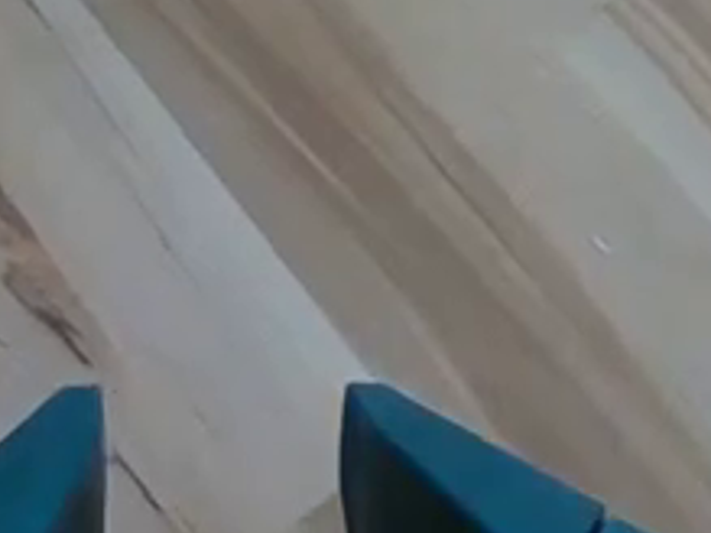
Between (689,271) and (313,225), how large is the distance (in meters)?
0.09

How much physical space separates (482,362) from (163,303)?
0.242 ft

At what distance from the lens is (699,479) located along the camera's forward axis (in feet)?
0.82

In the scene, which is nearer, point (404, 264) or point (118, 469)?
point (118, 469)

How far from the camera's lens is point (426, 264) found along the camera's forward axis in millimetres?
256

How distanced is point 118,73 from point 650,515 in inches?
6.28

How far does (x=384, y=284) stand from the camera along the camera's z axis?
25.3cm

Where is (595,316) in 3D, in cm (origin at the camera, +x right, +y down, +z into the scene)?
(5.3, 1.1, 25.8)

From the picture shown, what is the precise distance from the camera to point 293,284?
0.820 ft

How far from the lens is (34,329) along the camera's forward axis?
23.7cm

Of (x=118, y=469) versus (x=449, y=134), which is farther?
(x=449, y=134)

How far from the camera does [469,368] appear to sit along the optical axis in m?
0.25

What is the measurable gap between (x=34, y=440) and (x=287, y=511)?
0.15 m

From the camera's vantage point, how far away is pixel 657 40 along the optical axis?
0.923ft

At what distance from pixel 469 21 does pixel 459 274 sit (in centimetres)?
6.7

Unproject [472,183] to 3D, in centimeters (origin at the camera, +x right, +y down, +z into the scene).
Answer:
(2.7, -2.0, 26.4)

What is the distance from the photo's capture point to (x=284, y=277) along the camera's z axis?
0.819 ft

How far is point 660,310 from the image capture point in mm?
261

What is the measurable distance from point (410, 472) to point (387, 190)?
0.579 feet

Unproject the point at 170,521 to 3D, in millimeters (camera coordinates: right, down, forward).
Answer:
(-41, 56, 230)
